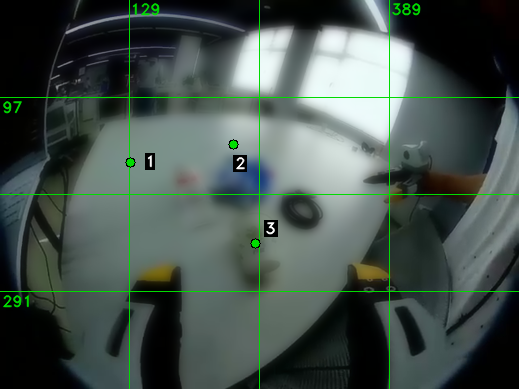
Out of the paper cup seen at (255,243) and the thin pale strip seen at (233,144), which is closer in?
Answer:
The paper cup.
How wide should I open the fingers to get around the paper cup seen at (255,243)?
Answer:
62 mm.
